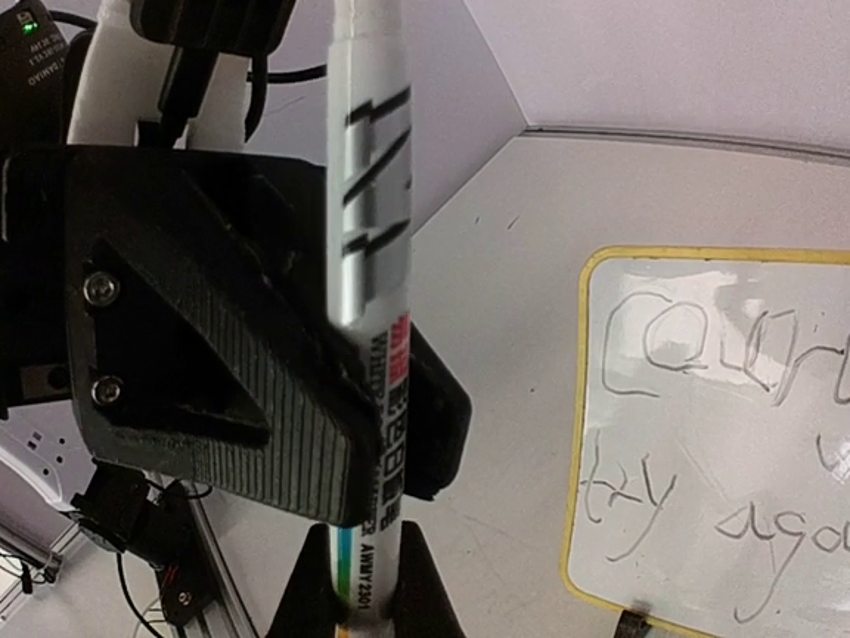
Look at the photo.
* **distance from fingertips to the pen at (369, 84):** 8.4 centimetres
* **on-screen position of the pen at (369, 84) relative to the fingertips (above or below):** Above
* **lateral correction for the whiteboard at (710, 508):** Right
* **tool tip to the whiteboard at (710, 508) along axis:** 6.3 centimetres
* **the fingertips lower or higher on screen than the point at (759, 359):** Lower
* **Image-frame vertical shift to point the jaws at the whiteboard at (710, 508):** Down
